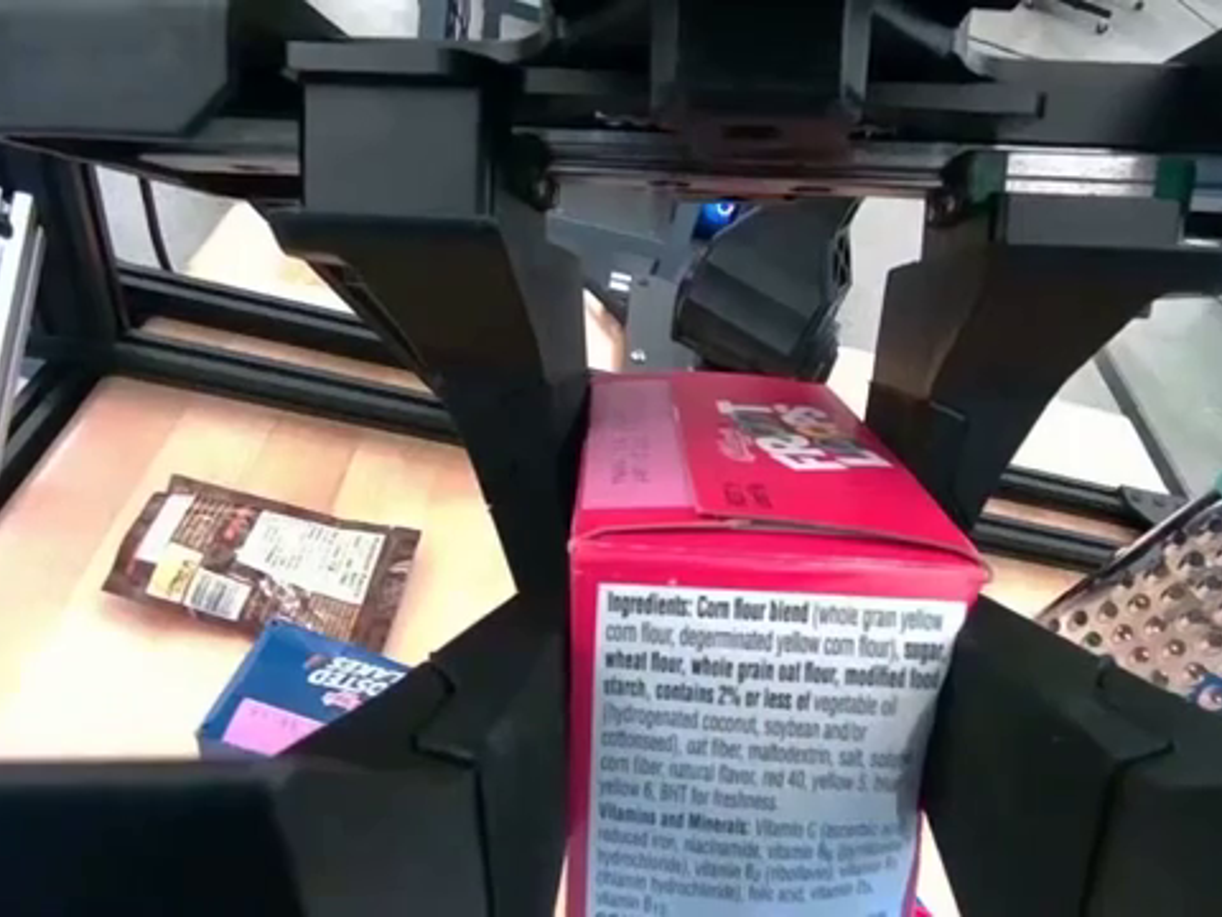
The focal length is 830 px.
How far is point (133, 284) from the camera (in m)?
0.477
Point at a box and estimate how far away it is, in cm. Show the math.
Pixel: (777, 571)
Edge pixels: (573, 644), (950, 647)
Size in pixels = √((950 - 573)² + (647 - 644)²) = 377 px
Physical size ≈ 3.8 cm
Distance = focal length × physical size / size in pixels = 830 × 3.8 / 377 = 8.4 cm
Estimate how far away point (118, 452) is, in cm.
42.9
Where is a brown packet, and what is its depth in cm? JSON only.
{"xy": [250, 561], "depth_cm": 39.1}
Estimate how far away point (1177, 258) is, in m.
0.093
